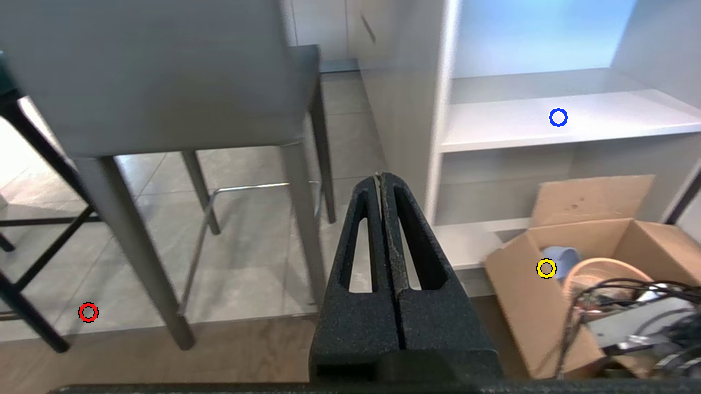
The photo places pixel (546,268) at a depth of 0.702 metres.
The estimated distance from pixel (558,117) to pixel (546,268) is 0.303 metres.
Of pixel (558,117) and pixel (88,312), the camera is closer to pixel (558,117).
